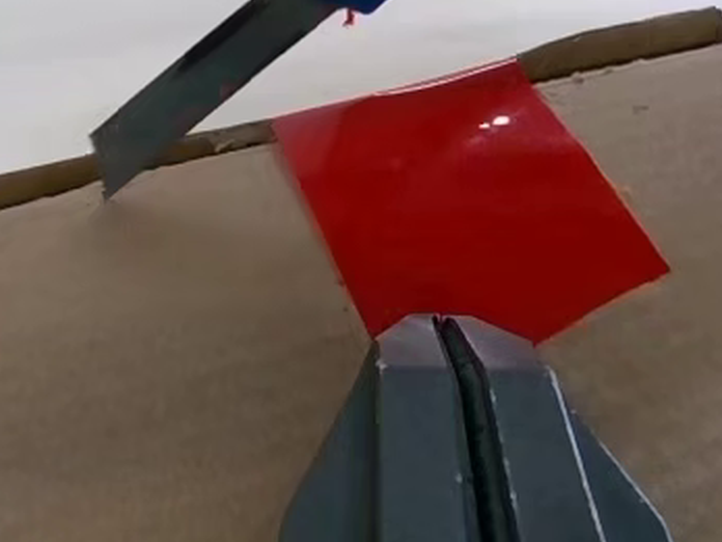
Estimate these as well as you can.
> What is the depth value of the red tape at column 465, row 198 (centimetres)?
That's 12.4 cm.
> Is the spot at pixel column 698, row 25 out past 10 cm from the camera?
Yes.
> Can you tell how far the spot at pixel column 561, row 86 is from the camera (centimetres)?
The depth is 14.2 cm.
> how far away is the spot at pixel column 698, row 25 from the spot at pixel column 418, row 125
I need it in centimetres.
That's roughly 6.8 cm.
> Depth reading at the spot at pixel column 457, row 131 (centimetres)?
Roughly 13.3 cm.
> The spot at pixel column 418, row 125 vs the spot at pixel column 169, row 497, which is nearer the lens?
It's the spot at pixel column 169, row 497.
